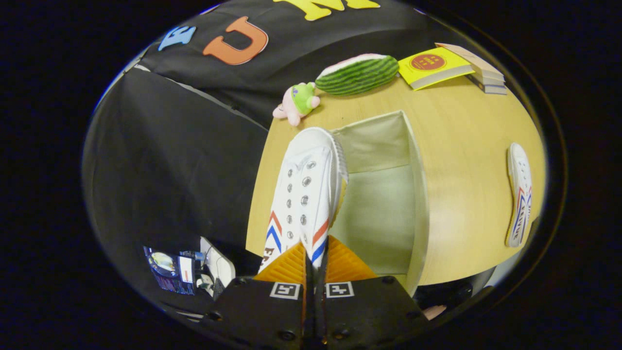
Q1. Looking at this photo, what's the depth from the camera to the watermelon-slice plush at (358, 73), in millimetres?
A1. About 344 millimetres

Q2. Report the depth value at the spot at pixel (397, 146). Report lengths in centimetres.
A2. About 23.3 centimetres

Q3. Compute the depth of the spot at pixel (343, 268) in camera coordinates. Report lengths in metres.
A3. About 0.088 metres

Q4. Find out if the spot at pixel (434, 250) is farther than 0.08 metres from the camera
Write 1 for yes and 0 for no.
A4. 1

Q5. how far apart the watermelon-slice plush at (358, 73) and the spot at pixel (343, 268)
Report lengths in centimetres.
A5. About 50.3 centimetres

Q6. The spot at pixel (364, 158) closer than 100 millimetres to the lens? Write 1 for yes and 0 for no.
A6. 0

